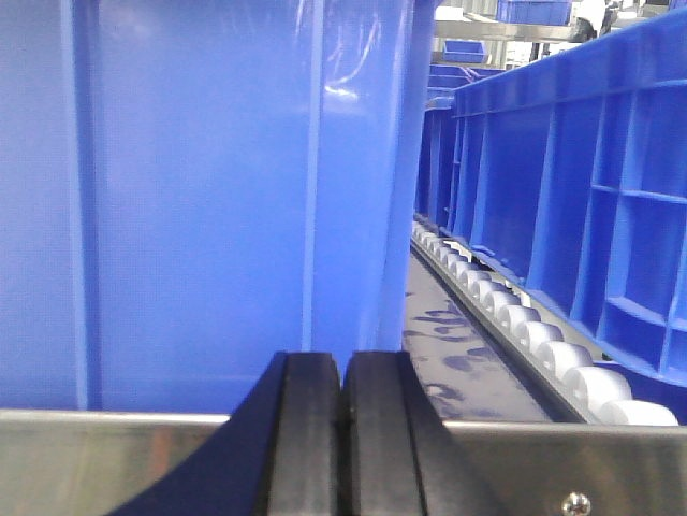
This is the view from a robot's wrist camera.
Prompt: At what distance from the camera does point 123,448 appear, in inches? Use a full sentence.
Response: Seen from the camera, point 123,448 lies at a depth of 7.4 in.

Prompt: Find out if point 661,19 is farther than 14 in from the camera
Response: no

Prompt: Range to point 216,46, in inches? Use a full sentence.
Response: Relative to the camera, point 216,46 sits at a depth of 6.7 in.

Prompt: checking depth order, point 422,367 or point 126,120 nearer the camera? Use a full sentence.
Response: In the comparison between point 422,367 and point 126,120, the closer to the camera is point 126,120.

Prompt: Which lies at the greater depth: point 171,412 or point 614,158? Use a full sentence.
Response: Of point 171,412 and point 614,158, the camera is farther from point 614,158.

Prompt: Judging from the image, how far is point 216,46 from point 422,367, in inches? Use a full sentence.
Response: Point 422,367 lies at a distance from point 216,46 of about 9.0 in.

